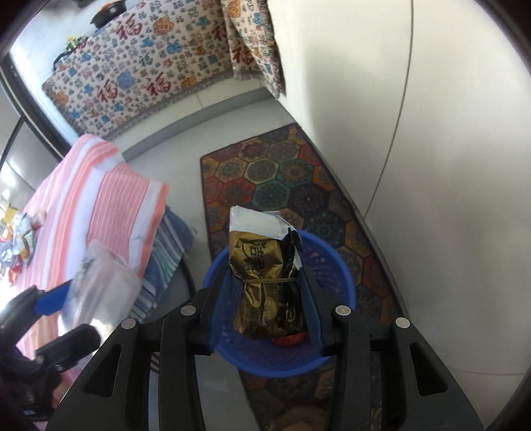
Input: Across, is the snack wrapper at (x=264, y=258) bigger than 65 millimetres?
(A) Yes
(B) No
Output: B
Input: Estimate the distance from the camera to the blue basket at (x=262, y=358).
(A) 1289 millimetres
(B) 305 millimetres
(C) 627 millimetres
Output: B
